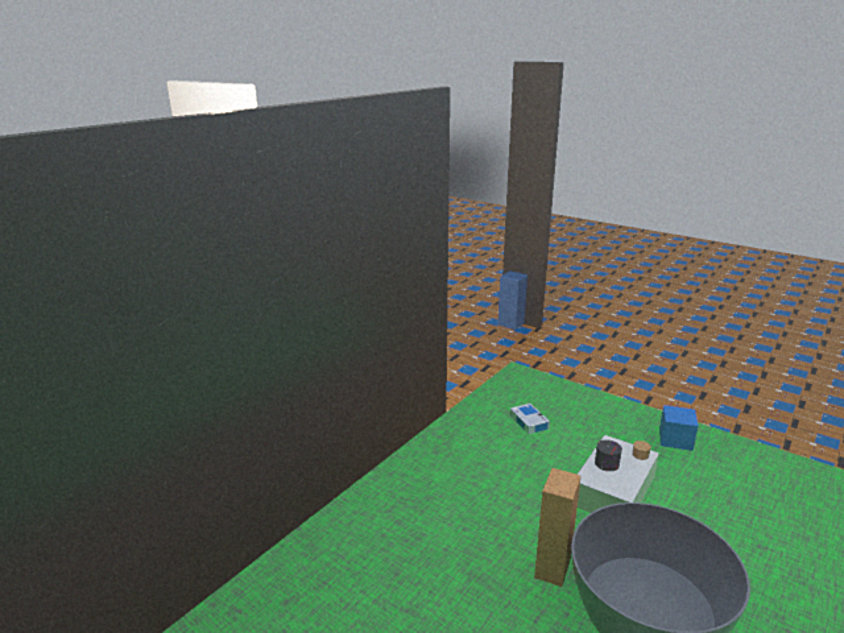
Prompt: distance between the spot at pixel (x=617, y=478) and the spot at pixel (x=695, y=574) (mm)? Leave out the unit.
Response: 166

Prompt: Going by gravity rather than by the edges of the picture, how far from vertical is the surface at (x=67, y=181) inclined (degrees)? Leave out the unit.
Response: 0

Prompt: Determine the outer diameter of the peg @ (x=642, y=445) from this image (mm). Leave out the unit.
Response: 25

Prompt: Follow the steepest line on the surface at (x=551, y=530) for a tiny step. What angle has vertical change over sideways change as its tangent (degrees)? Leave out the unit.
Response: 90

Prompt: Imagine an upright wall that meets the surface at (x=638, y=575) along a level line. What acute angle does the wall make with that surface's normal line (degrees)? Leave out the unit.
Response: 0

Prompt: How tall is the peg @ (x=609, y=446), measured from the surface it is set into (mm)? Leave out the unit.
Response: 31

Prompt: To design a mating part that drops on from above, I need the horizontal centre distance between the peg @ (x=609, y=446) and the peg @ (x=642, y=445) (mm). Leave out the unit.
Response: 62

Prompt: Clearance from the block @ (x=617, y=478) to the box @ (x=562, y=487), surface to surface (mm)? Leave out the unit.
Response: 103

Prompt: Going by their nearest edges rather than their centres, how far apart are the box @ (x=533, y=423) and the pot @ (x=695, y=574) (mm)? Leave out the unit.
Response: 283

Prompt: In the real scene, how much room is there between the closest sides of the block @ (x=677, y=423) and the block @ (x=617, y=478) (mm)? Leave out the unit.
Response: 87

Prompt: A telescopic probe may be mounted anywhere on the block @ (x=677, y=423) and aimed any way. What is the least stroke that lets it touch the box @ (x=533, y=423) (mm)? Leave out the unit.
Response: 188

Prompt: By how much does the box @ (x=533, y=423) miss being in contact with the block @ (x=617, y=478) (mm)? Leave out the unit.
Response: 109

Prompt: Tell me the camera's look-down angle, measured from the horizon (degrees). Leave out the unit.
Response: 24

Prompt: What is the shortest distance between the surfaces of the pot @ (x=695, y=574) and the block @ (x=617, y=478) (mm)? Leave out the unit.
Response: 45

